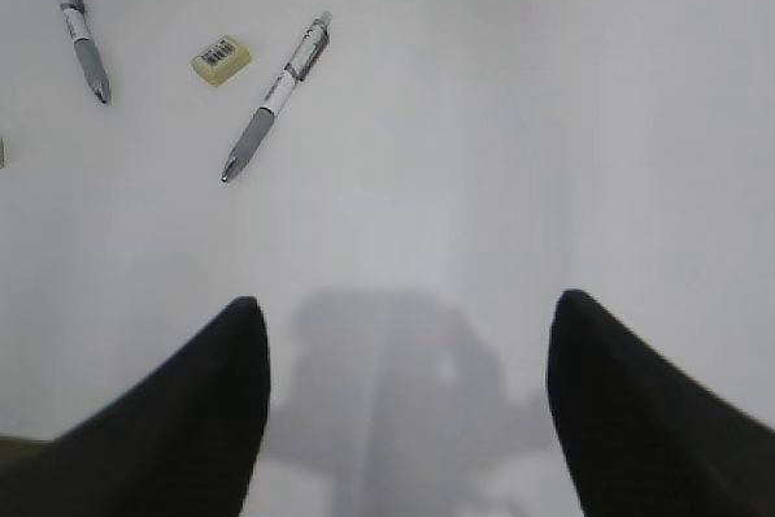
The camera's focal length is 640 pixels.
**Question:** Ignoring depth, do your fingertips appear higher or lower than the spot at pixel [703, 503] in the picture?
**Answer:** The fingertips are higher in the picture.

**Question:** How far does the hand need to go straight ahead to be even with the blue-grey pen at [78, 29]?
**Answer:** Approx. 345 millimetres.

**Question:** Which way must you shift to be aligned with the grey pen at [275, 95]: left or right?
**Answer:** I'd say left.

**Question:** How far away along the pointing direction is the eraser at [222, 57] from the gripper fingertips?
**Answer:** 321 millimetres in the pointing direction.

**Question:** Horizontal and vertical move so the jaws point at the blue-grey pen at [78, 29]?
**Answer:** Just 215 millimetres left and 4 millimetres up.

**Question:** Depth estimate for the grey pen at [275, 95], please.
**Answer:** 404 millimetres from the camera.

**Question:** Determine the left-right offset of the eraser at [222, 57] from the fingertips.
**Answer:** Looks like 116 millimetres left.

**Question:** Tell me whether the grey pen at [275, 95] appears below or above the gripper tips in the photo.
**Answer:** The grey pen at [275, 95] appears above the gripper tips in the photo.

